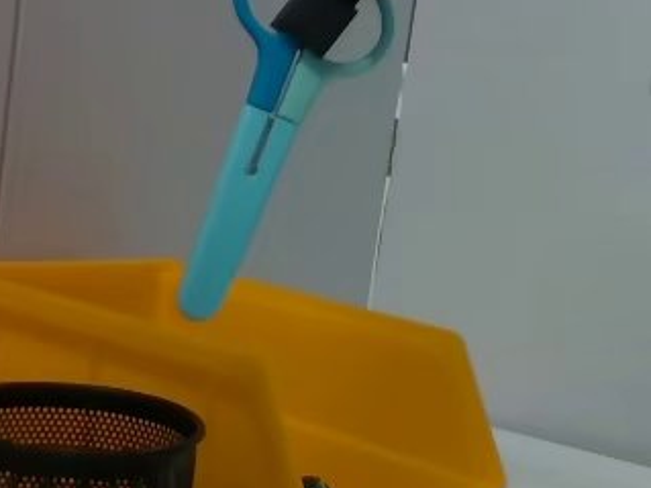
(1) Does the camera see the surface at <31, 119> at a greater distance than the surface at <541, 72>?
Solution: No
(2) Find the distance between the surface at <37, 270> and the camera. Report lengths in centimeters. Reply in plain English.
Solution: Along the camera's viewing axis, the surface at <37, 270> is 57.9 centimeters out.
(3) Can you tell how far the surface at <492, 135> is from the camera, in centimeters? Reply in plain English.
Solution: The distance from the camera to the surface at <492, 135> is 88.8 centimeters.
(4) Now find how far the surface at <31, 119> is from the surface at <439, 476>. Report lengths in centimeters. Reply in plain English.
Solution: In the real scene, the surface at <439, 476> and the surface at <31, 119> are separated by 24.7 centimeters, point to point.
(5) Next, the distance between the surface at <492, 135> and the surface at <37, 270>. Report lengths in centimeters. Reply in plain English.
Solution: The 3D distance between the surface at <492, 135> and the surface at <37, 270> comes to 40.8 centimeters.
